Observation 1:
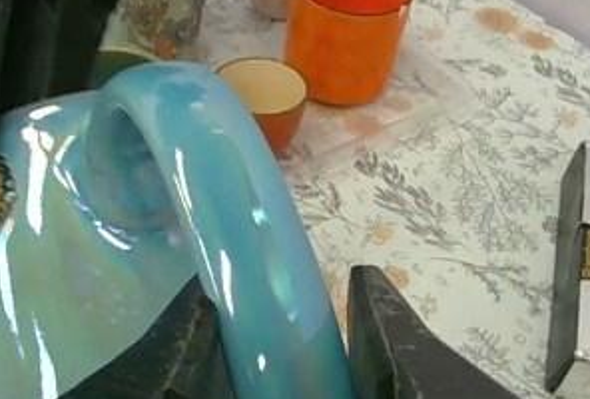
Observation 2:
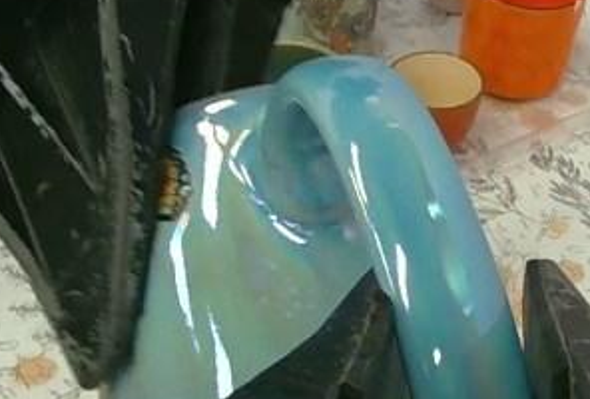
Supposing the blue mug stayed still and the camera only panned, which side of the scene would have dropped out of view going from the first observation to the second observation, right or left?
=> right
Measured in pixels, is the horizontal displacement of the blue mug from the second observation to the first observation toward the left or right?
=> left
